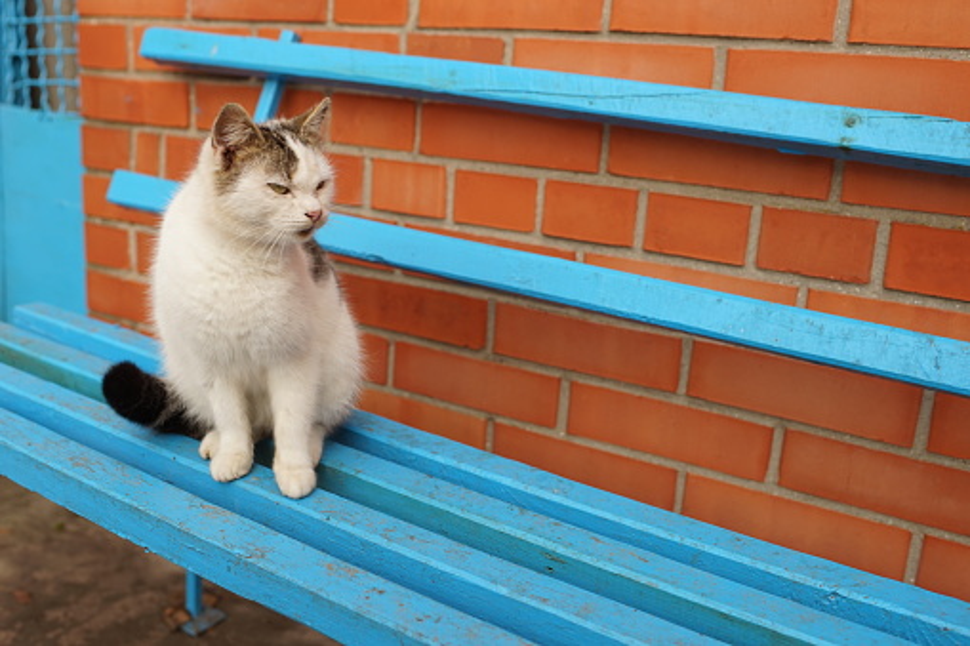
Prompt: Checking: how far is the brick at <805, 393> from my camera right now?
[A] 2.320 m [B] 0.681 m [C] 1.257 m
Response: C

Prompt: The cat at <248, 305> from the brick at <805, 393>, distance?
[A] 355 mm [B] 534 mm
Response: B

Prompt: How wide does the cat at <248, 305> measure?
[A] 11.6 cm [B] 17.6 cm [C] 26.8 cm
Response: B

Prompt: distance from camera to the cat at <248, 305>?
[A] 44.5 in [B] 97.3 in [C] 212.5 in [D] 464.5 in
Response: A

